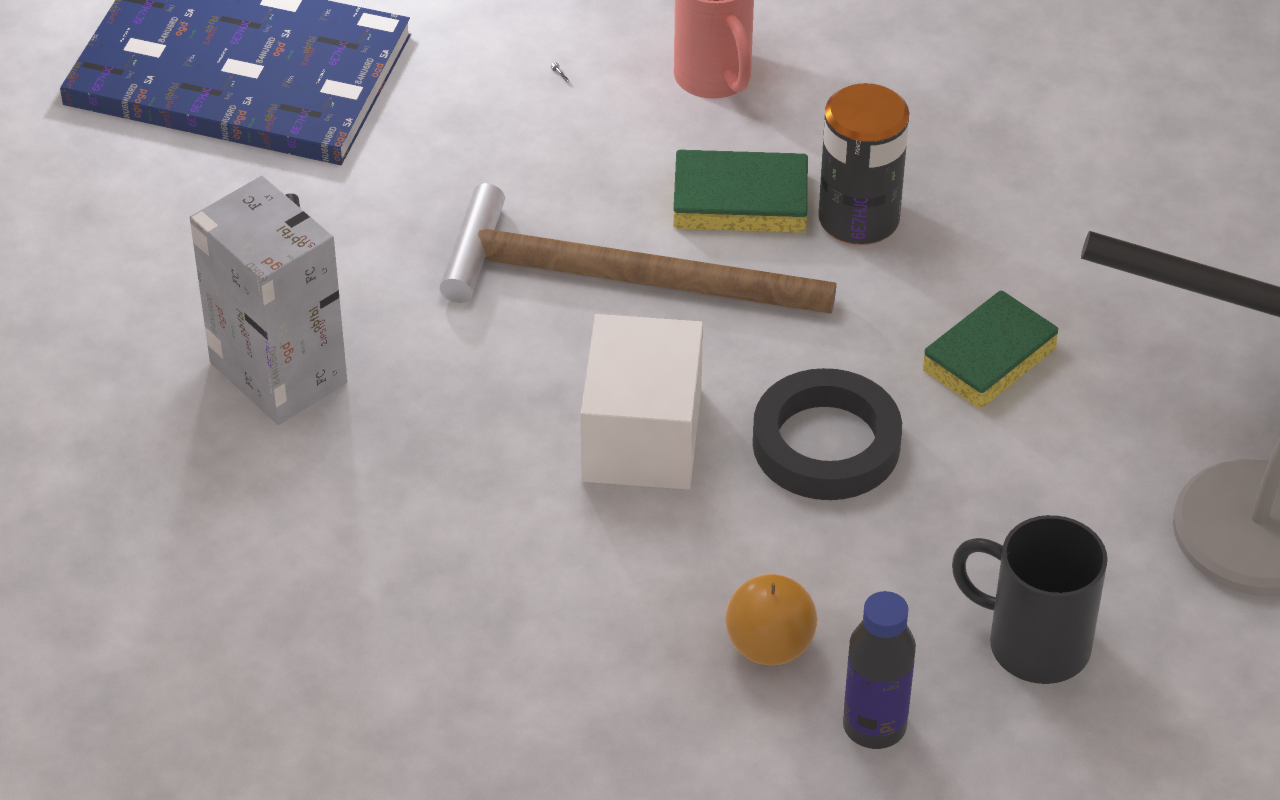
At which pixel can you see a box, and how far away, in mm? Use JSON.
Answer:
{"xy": [270, 299], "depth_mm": 2339}

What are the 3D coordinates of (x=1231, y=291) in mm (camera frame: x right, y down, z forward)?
(439, -80, 2370)

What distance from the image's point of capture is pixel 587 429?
2354mm

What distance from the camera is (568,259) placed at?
252.8 centimetres

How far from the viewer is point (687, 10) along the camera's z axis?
2.63m

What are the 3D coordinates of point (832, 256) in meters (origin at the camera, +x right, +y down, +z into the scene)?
(0.154, -0.115, 2.561)

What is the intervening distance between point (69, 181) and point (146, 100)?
0.10m

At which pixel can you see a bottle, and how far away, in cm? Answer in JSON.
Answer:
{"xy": [879, 673], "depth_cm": 217.1}

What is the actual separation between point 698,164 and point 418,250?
9.40 inches

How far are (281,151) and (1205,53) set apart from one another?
0.79 m

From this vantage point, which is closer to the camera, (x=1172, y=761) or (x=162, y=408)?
(x=1172, y=761)

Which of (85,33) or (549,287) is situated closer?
(549,287)

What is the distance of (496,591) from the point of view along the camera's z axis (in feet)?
7.64

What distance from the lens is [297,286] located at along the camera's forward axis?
7.716 ft

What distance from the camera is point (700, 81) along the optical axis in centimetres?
267.4

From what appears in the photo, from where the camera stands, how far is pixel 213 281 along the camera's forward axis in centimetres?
238.9

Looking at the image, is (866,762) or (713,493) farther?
(713,493)

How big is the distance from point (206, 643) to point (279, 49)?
618 millimetres

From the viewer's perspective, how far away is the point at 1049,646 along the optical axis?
7.355 feet
